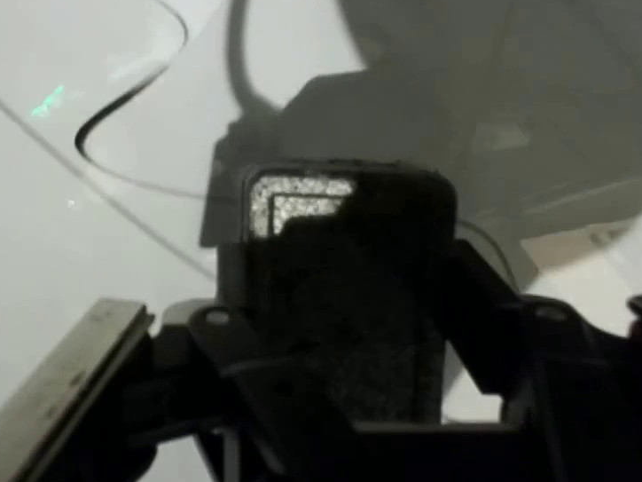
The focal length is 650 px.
**Compute the norm of the vector from the spot at 261,479 to the spot at 447,22. I need it in inches. Spell it out.**
seventeen inches

**I need to know which is nearer the camera, the spot at 447,22 or the spot at 52,455.**
the spot at 52,455

**What is the depth value of the spot at 261,479, in inches? Spell it out.**
three inches

